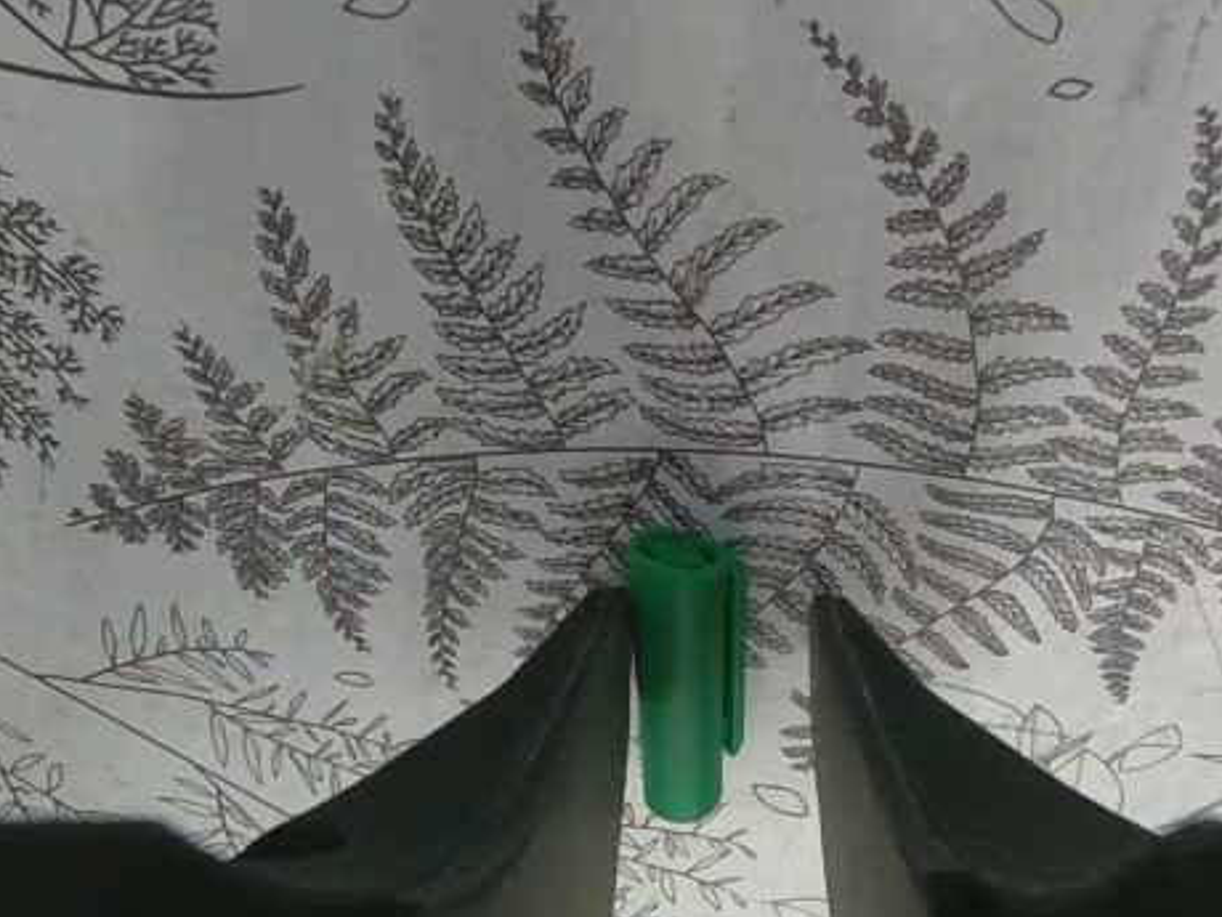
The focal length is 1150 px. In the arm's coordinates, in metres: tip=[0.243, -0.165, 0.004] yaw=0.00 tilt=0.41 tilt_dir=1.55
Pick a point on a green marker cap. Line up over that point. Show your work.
Green marker cap: pixel (684, 575)
Where the gripper would land: (724, 618)
Error right in the picture ≈ -0.005 m
Error up in the picture ≈ 0.011 m
Picture right, in the arm's axes = (cos(yaw), sin(yaw)) = (cos(0.00), sin(0.00)) = (1.000, 0.000)
Picture up, in the arm's axes = (-sin(yaw), cos(yaw)) = (0.000, 1.000)
Move = error right × picture right + error up × picture up = -0.005 × (1.000, 0.000) + 0.011 × (0.000, 1.000) = (-0.005, 0.011) m
Goal = tip + move = (0.243, -0.165) + (-0.005, 0.011) = (0.238, -0.154) m
Distance to move = √((-0.005)² + 0.011²) = 0.012 m
Lined up before moving (within 0.02 m)? 0.012 < 0.02, so yes
